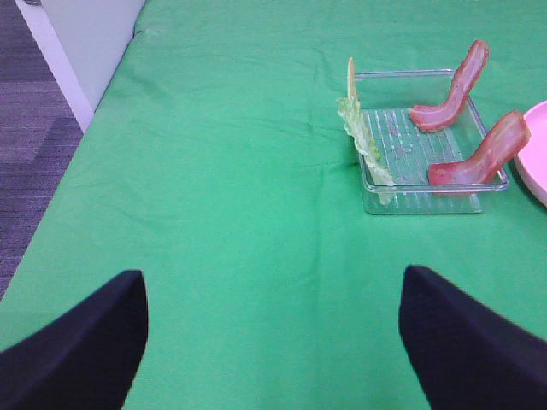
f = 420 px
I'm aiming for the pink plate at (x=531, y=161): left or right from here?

right

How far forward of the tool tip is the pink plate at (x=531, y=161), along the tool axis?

about 33.1 centimeters

